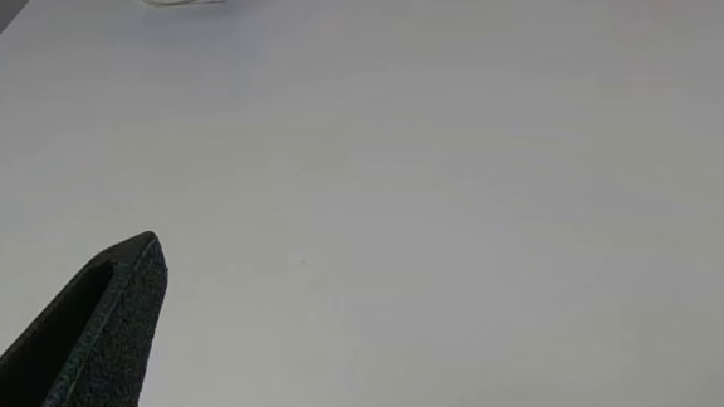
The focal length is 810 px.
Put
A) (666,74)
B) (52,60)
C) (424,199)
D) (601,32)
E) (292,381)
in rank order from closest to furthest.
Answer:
1. (292,381)
2. (424,199)
3. (666,74)
4. (601,32)
5. (52,60)

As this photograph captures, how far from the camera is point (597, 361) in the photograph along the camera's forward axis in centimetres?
26.4

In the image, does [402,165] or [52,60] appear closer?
[402,165]

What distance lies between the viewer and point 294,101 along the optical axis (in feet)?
1.404

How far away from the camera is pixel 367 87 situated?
43.0cm

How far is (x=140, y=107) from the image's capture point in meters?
0.444

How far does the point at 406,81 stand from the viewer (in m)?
0.430

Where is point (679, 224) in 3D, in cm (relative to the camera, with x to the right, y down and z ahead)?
(12.6, 0.8, 31.2)

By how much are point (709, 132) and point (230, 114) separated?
0.232 meters

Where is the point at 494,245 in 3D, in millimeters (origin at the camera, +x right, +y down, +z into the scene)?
(53, 17, 318)

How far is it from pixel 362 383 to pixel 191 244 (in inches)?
4.36

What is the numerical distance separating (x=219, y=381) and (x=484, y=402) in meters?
0.092

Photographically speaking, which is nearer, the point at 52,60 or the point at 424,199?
the point at 424,199

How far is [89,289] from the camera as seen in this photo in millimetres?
108

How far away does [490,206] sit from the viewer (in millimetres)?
337

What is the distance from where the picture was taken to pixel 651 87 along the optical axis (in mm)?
395

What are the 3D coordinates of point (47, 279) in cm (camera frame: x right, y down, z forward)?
(-12.8, 3.2, 33.9)

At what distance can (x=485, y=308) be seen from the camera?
29.1 centimetres

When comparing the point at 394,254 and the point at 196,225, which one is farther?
the point at 196,225

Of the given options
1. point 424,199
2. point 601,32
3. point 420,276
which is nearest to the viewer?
point 420,276

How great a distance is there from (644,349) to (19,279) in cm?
24.8

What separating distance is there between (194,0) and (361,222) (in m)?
0.275

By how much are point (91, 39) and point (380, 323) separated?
12.63 inches
